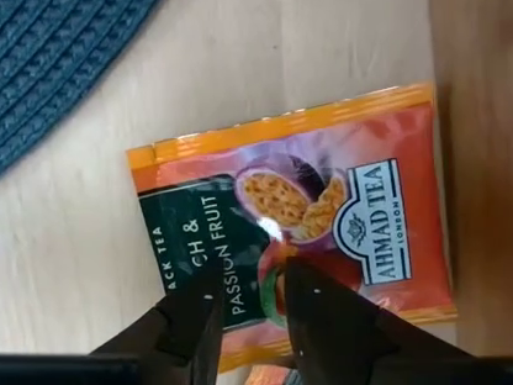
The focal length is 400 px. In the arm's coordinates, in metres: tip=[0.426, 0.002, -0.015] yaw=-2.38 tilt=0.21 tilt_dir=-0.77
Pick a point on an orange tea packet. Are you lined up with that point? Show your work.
Orange tea packet: pixel (306, 183)
Where the gripper would land: (257, 276)
Gap right in the picture ≈ 0.011 m
Gap up in the picture ≈ 0.026 m
Picture right, in the arm's axes = (cos(yaw), sin(yaw)) = (cos(-2.38), sin(-2.38)) = (-0.724, -0.690)
Picture up, in the arm's axes = (-sin(yaw), cos(yaw)) = (0.690, -0.724)
Move = gap right × picture right + gap up × picture up = 0.011 × (-0.724, -0.690) + 0.026 × (0.690, -0.724) = (0.010, -0.026) m
Goal = tip + move = (0.426, 0.002) + (0.010, -0.026) = (0.436, -0.024) m
Length of the move = √(0.010² + (-0.026)²) = 0.028 m
Lined up (within 0.02 m)? 0.028 ≥ 0.02, so no
